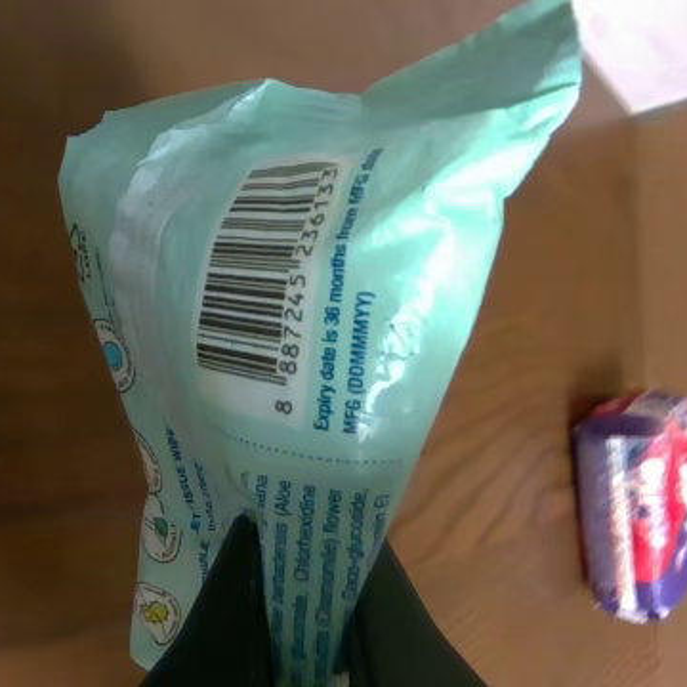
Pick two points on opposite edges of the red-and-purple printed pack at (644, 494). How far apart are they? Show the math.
Real size ≈ 14.5 cm
Edge pixels: (635, 395), (656, 619)
Size in the image = √((656 − 635)² + (619 − 395)²) = 225 px
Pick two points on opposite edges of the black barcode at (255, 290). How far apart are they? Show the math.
Real size ≈ 2.8 cm
Edge pixels: (239, 376), (281, 164)
Size in the image = √((281 − 239)² + (376 − 164)²) = 216 px
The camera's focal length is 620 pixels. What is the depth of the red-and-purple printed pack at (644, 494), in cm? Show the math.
Distance = focal length × real size / size in the image = 620 × 14.5 / 225 = 40.0 cm
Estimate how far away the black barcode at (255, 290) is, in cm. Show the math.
Distance = focal length × real size / size in the image = 620 × 2.8 / 216 = 8.0 cm
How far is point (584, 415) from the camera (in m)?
0.447
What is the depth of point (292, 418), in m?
0.073
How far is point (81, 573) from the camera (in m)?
0.156
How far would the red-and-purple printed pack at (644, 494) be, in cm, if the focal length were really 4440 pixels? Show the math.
Distance = focal length × real size / size in the image = 4440 × 14.5 / 225 = 286.1 cm
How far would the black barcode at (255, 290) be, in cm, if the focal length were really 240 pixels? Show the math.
Distance = focal length × real size / size in the image = 240 × 2.8 / 216 = 3.1 cm
